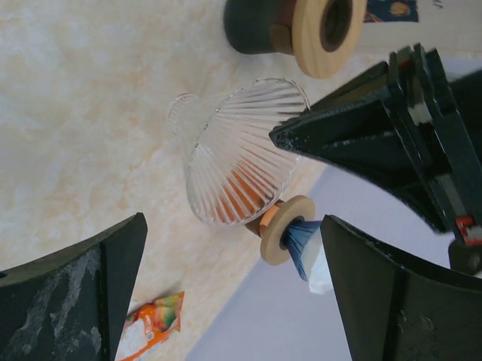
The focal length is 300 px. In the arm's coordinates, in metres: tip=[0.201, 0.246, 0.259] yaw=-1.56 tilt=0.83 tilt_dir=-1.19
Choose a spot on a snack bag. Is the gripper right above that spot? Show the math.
Snack bag: at (149, 326)
Going straight down, the gripper lands at: (58, 102)
Gap right in the image ≈ 0.011 m
Gap up in the image ≈ -0.380 m
Image right, in the arm's axes = (cos(yaw), sin(yaw)) = (cos(-1.56), sin(-1.56)) = (0.011, -1.000)
Image up, in the arm's axes = (-sin(yaw), cos(yaw)) = (1.000, 0.011)
Move = gap right × image right + gap up × image up = 0.011 × (0.011, -1.000) + (-0.380) × (1.000, 0.011) = (-0.380, -0.015) m
Goal = tip + move = (0.201, 0.246) + (-0.380, -0.015) = (-0.179, 0.231) m
Distance to move = √((-0.380)² + (-0.015)²) = 0.380 m
Lined up (within 0.02 m)? 0.380 ≥ 0.02, so no
